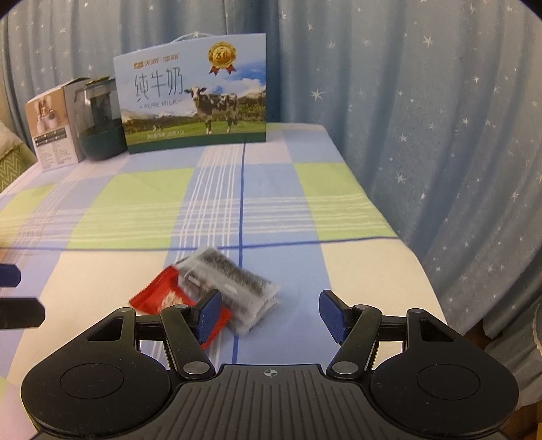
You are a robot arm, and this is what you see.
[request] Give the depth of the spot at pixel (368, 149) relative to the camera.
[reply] 23.2 in
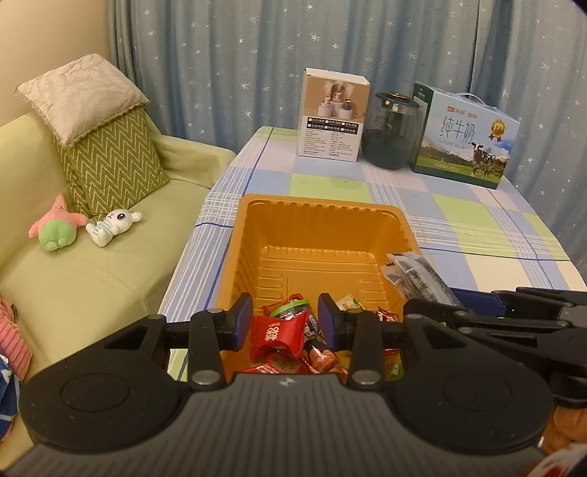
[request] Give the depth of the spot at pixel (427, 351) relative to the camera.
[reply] 2.6 in
